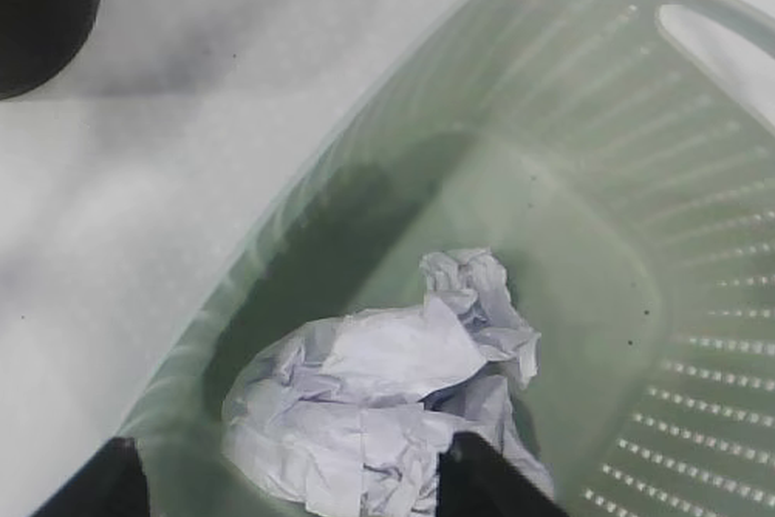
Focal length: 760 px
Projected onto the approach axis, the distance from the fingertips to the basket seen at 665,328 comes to 14.1cm.
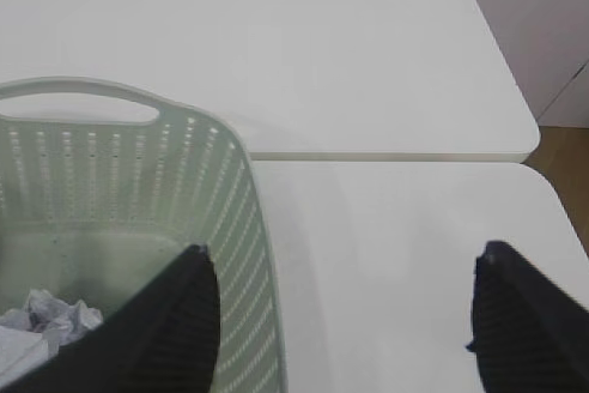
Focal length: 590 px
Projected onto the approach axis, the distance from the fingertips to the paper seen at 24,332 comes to 7.7cm.
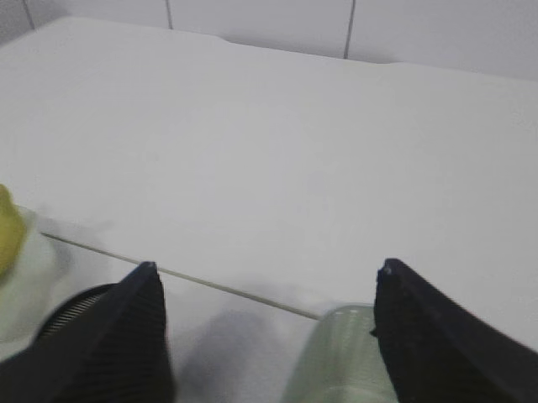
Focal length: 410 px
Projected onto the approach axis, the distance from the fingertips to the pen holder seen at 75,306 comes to 13.5cm.
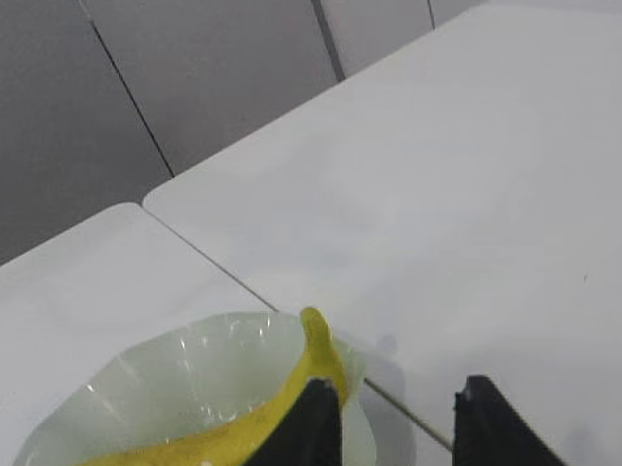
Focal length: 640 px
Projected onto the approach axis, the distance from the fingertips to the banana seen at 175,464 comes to 20.5cm.
